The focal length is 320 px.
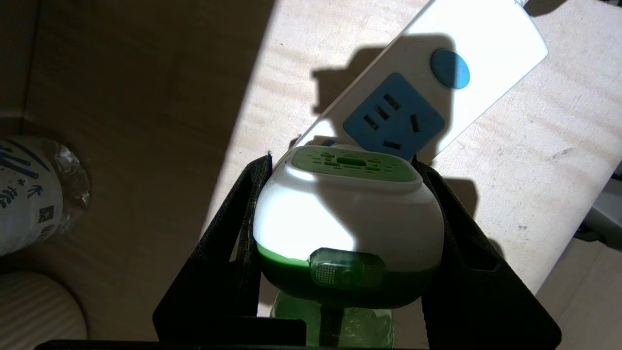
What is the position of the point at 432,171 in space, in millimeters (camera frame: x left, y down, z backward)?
(-43, -3, -112)

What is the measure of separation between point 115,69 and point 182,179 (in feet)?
0.270

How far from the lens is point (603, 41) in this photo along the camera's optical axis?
152 millimetres

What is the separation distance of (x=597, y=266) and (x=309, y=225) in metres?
1.208

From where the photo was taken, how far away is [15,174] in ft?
0.569

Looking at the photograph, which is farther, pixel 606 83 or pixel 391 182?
pixel 606 83

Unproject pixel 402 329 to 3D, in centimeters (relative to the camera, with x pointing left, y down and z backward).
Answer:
(-5.7, 9.4, -19.7)

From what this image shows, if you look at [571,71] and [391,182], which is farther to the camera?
[571,71]

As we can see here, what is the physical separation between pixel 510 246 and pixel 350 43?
145mm

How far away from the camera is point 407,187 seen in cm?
8.3

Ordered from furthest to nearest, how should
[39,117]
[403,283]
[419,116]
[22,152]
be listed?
[39,117]
[22,152]
[419,116]
[403,283]

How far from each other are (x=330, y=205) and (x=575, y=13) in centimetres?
16.8

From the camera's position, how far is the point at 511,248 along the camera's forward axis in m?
0.177

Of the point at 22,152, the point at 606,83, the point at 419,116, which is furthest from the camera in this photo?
the point at 22,152

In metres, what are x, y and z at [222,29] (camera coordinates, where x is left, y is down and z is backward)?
(0.052, -0.088, -0.183)

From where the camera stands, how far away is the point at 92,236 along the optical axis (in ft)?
0.737

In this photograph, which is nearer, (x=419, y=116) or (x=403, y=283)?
(x=403, y=283)

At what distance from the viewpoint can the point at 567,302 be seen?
940 millimetres

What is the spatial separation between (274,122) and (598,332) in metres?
1.284

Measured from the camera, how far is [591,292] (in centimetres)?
93.1

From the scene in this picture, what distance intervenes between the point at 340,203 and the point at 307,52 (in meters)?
0.125

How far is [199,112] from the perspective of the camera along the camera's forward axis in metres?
0.194

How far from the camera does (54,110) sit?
21.3 centimetres
